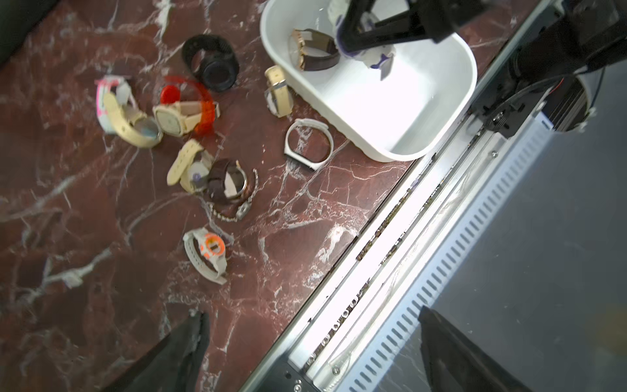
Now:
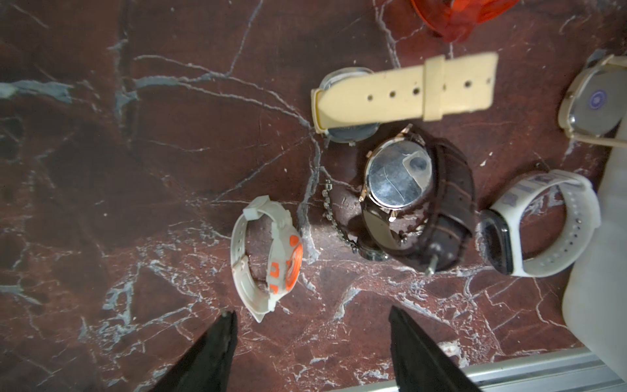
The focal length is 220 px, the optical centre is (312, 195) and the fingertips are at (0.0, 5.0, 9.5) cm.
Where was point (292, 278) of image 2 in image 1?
[220, 250]
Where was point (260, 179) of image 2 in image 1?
[188, 226]
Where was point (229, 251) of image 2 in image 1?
[194, 265]
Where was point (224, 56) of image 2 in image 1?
[150, 195]
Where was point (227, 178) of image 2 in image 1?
[176, 236]
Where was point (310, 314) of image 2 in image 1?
[252, 268]
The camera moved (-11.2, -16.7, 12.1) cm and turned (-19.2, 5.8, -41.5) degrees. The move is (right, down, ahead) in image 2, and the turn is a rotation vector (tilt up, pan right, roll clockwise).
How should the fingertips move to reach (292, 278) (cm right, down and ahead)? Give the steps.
Same point in image 1: (220, 250)
Lens distortion: small
Without the rotation = (220, 250) rotated by (19.2, -5.8, 41.5) degrees = (204, 94)
Shift in y = 94 - 278 = -184 px
Pixels from centre = 94 - 195 = -101 px
Depth = (focal length * move down - pixels from centre * move ahead) / shift = (220 * (-16.7) - (-101) * 12.1) / (-184) = (-3674 - (-1222.1)) / (-184) = -2451.9 / (-184) = 13.3 cm
Right of the camera: about -1.2 cm
Down from the camera: about 4.7 cm
From the fingertips = (right, down, depth) - fingertips = (-1.2, 4.7, 13.3) - (0.0, 5.0, 9.5) = (-1.2, -0.3, 3.8) cm
Between the fingers? no
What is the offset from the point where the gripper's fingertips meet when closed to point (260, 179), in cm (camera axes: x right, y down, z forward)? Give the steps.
Same point in image 1: (188, 226)
Lens distortion: small
Without the rotation = (188, 226) rotated by (19.2, -5.8, 41.5) degrees = (187, 44)
Shift in y = 44 - 179 = -135 px
Pixels from centre = 44 - 195 = -151 px
Depth = (focal length * move down - pixels from centre * move ahead) / shift = (220 * (-16.7) - (-151) * 12.1) / (-135) = (-3674 - (-1827.1)) / (-135) = -1846.9 / (-135) = 13.7 cm
Right of the camera = (x - centre x) * depth / focal length = (260 - 312) * 13.7 / 220 = -3.2 cm
Down from the camera = (y - centre y) * depth / focal length = (179 - 195) * 13.7 / 220 = -1.0 cm
From the fingertips = (right, down, depth) - fingertips = (-3.2, -1.0, 13.7) - (0.0, 5.0, 9.5) = (-3.2, -6.0, 4.2) cm
Between the fingers? no
